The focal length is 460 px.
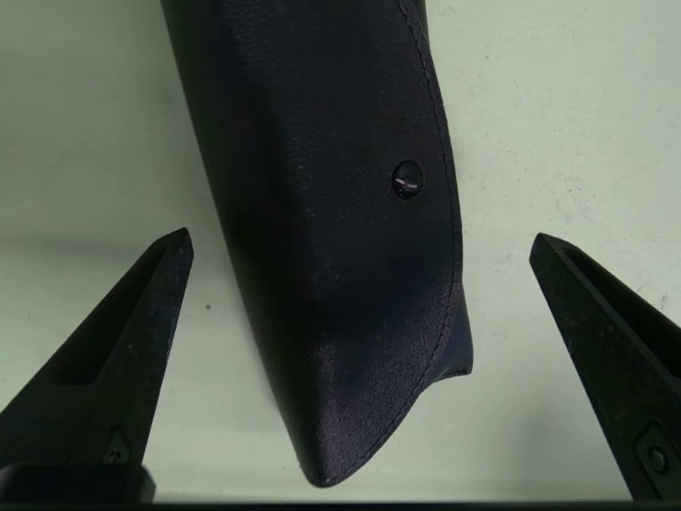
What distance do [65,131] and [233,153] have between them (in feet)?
0.20

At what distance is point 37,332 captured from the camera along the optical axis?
0.14m

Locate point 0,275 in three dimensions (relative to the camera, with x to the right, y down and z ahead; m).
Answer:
(-0.105, 0.006, 0.136)

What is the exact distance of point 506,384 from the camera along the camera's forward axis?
191 millimetres

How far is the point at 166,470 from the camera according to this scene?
16.8 centimetres

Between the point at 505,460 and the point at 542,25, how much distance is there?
17.4cm

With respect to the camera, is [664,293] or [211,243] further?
[664,293]

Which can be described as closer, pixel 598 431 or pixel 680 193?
pixel 680 193

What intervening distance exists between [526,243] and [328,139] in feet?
0.33

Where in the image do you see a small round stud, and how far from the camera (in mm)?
(406, 179), 121 mm

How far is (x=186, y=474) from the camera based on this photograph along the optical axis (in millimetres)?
170

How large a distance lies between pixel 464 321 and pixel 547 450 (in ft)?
0.32

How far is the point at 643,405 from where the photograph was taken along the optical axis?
0.264 ft

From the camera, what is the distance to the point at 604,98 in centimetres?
16.5

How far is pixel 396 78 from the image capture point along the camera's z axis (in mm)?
115

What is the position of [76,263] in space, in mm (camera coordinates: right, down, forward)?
(-83, 3, 141)

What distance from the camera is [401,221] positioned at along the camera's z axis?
0.12 metres

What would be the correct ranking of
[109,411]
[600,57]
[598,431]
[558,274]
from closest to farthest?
1. [109,411]
2. [558,274]
3. [600,57]
4. [598,431]
